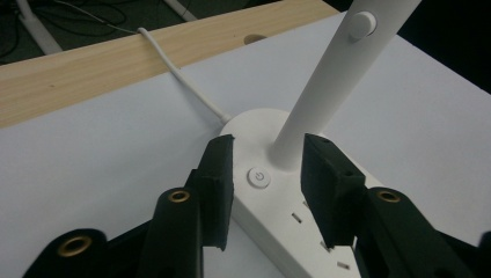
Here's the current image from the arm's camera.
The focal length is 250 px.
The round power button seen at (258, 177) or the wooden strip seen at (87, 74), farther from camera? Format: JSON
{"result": "wooden strip"}
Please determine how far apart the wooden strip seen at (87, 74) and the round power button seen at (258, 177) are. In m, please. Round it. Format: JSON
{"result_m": 0.22}
